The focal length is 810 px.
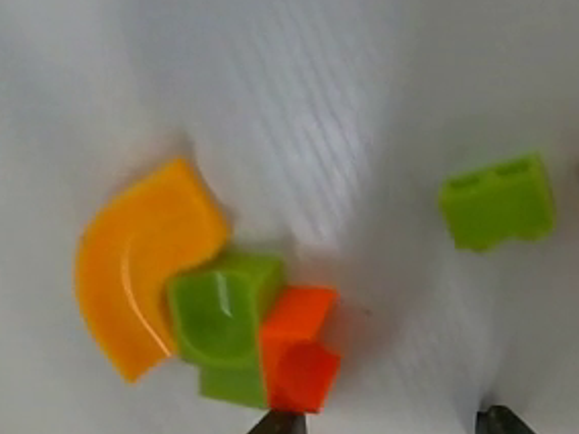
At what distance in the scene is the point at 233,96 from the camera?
0.429ft

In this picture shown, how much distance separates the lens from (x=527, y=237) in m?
0.119

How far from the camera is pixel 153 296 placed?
0.143 metres

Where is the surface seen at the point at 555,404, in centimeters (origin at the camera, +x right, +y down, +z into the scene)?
(4.8, 3.4, 13.8)

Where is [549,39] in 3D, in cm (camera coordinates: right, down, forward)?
(3.7, -2.5, 11.2)

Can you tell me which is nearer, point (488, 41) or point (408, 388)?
point (488, 41)

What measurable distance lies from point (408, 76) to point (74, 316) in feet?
0.270

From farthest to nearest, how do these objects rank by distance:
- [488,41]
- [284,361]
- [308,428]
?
[308,428] → [284,361] → [488,41]

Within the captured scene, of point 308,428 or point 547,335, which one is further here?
point 308,428

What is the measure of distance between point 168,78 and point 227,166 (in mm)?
16

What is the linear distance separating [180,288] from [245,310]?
0.040 ft

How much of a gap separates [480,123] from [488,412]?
0.049 metres

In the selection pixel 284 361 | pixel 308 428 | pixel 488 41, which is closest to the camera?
pixel 488 41

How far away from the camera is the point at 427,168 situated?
0.126 metres

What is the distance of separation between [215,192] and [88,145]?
0.074 ft

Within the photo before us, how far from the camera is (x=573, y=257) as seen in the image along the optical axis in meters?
0.124

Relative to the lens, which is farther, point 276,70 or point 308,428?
point 308,428

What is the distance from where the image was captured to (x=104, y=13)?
0.131m

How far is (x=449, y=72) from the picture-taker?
11.8 cm

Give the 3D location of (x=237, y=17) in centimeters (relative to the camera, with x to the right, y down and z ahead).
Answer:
(-0.7, -2.9, 12.5)

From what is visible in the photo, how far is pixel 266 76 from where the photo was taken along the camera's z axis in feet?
0.418

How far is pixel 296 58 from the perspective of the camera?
125 millimetres
